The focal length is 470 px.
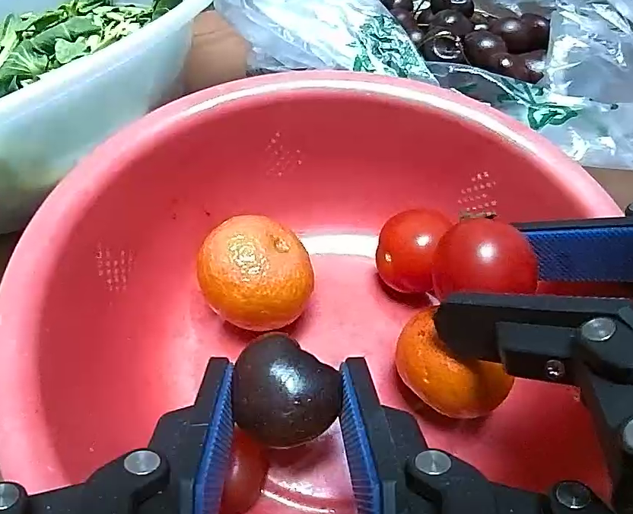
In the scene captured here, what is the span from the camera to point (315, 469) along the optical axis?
13.8cm

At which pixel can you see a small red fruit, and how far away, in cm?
(243, 482), 12.3 cm

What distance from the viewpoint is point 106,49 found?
5.17 inches

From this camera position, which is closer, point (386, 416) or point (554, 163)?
point (386, 416)

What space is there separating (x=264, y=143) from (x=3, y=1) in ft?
0.79

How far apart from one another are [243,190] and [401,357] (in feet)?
0.29

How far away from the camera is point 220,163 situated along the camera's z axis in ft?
0.56

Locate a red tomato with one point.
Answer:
(485, 258)

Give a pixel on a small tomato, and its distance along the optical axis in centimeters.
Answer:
(405, 250), 16.3 centimeters

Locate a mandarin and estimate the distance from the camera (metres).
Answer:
(255,271), 0.145 metres

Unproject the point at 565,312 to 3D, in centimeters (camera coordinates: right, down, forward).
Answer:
(5.4, 1.2, 9.1)

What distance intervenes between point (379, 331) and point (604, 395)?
0.10 m

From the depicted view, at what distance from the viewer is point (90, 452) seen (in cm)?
10.0

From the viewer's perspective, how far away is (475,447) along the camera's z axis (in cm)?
14.2

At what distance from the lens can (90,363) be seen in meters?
0.12

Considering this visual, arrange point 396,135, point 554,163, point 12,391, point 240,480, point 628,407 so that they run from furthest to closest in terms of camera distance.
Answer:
point 396,135
point 554,163
point 240,480
point 12,391
point 628,407

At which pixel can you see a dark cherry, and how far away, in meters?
(287,402), 0.105 meters

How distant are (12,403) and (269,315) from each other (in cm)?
8.2

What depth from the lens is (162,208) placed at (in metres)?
0.16

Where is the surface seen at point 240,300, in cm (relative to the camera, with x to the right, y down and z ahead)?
(-2.4, 1.4, 14.4)

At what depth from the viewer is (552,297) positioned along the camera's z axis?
9.8cm

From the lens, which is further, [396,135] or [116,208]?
[396,135]

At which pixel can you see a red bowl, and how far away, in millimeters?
(118,254), 143 millimeters
